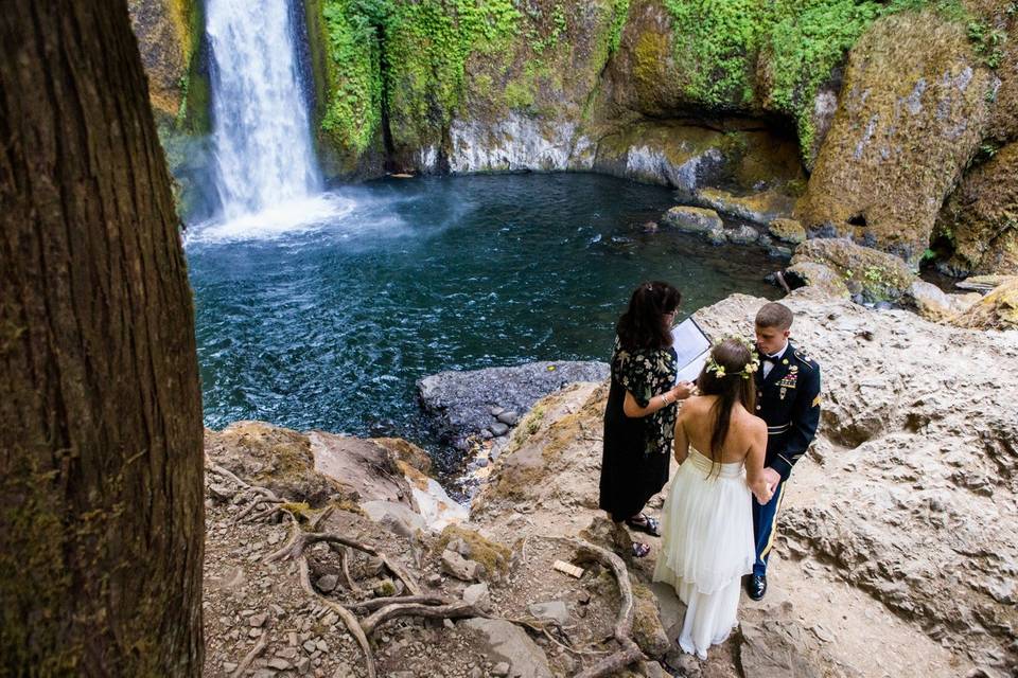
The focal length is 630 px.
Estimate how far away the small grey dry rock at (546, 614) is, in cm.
334.4
